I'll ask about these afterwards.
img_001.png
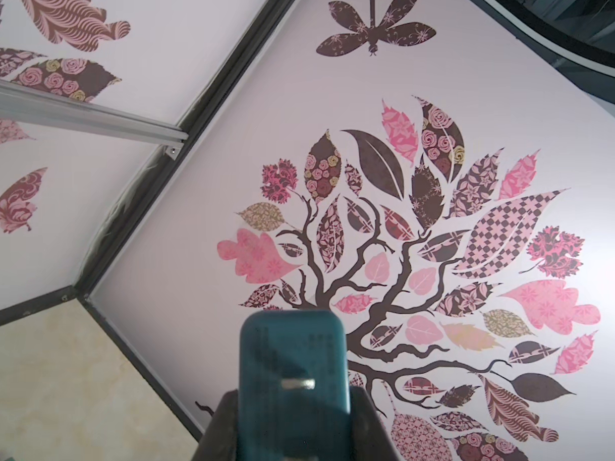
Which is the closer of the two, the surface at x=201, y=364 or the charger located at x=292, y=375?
charger located at x=292, y=375
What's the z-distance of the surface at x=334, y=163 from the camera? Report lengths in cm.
66.6
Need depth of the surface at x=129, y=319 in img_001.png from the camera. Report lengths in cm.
80.8
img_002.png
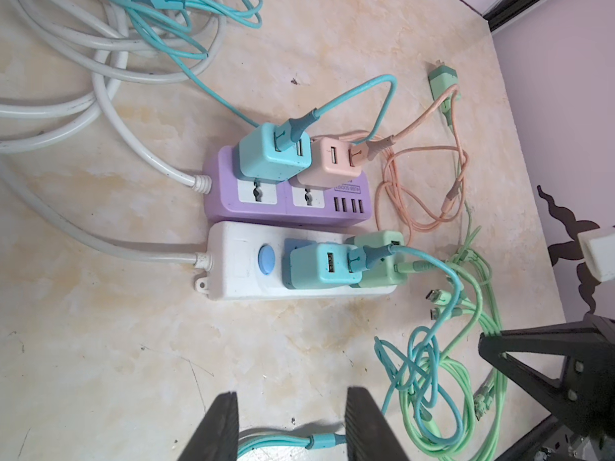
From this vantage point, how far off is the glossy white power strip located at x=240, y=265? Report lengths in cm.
23.8
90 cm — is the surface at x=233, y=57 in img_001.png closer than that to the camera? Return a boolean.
True
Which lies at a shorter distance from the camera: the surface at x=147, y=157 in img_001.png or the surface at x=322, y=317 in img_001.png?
surface at x=322, y=317 in img_001.png
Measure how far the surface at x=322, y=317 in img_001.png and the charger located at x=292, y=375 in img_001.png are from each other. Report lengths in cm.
1.5
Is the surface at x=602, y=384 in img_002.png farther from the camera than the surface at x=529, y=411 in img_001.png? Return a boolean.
False
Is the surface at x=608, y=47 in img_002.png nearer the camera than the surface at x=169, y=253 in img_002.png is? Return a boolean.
False
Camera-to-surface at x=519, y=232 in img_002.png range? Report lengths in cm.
60.9
